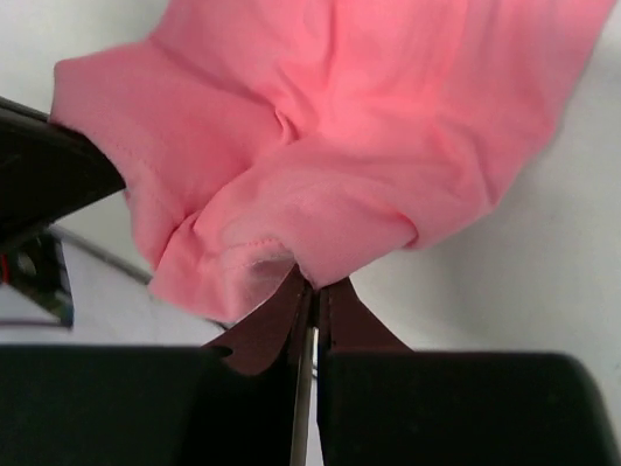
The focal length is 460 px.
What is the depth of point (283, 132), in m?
0.204
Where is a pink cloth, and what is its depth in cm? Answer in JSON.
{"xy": [339, 94], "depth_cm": 19.9}
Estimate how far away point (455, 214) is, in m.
0.175
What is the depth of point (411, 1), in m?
0.175
